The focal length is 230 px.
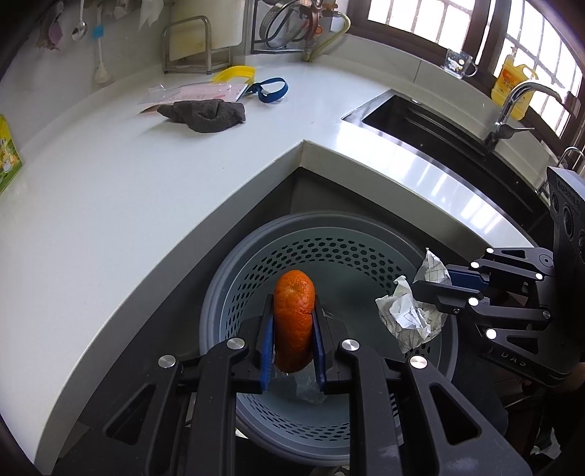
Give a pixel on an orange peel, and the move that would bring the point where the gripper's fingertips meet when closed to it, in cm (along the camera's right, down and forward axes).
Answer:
(293,315), offset (0.1, -0.4, -3.4)

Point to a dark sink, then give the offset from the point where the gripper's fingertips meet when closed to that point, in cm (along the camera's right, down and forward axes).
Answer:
(439, 128), offset (40.7, -35.7, 33.2)

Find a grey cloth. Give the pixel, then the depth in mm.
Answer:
(205, 114), 204 mm

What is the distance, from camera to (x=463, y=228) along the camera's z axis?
0.600ft

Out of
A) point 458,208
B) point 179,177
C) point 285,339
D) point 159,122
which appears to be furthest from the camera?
point 159,122

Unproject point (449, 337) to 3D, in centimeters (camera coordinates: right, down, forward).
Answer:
(17.1, 10.0, 18.5)

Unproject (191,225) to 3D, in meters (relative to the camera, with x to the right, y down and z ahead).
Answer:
(-0.069, -0.013, 0.142)

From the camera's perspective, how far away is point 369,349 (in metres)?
0.074

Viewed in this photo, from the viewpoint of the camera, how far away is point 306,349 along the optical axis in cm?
9.7

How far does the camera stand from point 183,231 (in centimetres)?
13.8

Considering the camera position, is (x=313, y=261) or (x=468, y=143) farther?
(x=468, y=143)

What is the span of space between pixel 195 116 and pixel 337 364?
25.8 cm

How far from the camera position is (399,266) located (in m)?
0.264

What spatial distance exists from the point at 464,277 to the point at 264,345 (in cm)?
14.8

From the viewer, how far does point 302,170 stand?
26.9 cm

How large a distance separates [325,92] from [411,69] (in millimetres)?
414

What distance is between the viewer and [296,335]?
9.5 cm

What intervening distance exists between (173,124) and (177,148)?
0.074m

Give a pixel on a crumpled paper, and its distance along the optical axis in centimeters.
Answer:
[410, 315], 12.3 centimeters

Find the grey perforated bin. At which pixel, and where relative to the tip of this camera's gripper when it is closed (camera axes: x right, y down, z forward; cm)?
(329, 249), offset (4.9, -2.9, 16.6)

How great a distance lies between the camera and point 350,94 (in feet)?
1.216
